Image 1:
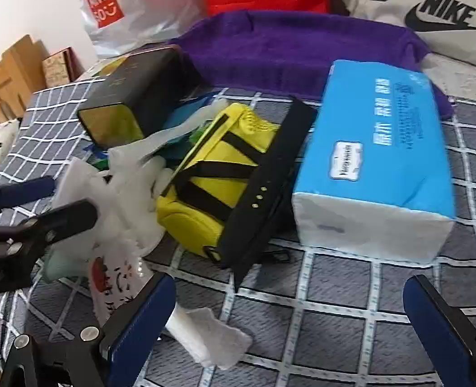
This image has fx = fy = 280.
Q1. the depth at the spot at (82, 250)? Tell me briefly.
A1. Approximately 168 millimetres.

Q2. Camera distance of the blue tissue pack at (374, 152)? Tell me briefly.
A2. Approximately 136 millimetres.

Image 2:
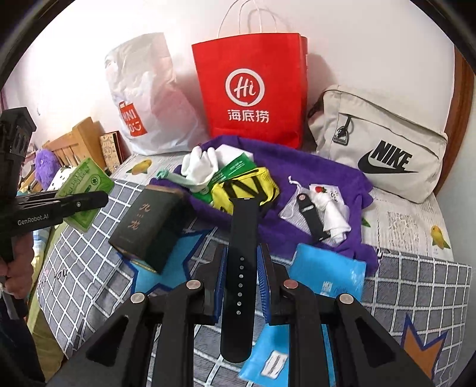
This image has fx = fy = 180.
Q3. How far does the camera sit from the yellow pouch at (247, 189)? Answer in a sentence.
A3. I'd say 298 millimetres.

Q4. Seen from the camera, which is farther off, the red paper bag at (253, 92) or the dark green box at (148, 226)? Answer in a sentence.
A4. The red paper bag is more distant.

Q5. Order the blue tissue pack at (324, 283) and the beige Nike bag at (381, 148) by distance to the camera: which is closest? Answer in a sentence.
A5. That's the blue tissue pack.

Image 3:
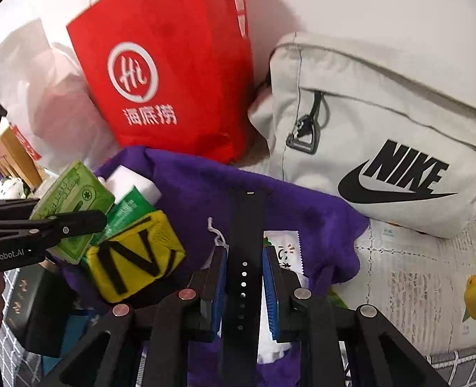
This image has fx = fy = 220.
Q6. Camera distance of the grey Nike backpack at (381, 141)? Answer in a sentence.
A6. The depth is 165 millimetres.

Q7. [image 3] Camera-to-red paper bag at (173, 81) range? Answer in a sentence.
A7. The depth is 211 millimetres.

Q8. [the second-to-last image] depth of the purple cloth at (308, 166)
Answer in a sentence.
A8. It's roughly 348 millimetres from the lens.

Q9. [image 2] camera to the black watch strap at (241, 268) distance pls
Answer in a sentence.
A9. I'd estimate 115 millimetres.

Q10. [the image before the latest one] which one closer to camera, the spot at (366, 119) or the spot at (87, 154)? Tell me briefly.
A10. Closer: the spot at (366, 119)

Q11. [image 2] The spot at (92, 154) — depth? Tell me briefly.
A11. Roughly 687 millimetres.

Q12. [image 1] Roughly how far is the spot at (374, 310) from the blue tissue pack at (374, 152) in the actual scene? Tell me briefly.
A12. Somewhere around 91 millimetres.

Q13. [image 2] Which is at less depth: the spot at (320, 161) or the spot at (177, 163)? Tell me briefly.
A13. Looks like the spot at (320, 161).

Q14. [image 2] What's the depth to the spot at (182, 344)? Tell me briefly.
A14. Close to 45 millimetres.

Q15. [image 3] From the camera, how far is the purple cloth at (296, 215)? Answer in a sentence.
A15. The depth is 224 millimetres.

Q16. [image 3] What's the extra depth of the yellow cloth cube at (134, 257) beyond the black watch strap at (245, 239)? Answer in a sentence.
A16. It's 71 millimetres farther away.

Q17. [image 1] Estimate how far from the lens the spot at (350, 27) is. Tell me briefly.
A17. 347 millimetres or so.

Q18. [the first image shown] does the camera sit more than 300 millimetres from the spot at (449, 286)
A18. nope

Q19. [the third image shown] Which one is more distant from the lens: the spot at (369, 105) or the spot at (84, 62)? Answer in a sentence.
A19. The spot at (84, 62) lies farther out.

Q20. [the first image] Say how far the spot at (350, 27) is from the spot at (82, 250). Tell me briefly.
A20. About 440 millimetres.

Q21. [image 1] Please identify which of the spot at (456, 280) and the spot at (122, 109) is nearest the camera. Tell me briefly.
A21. The spot at (456, 280), I think.

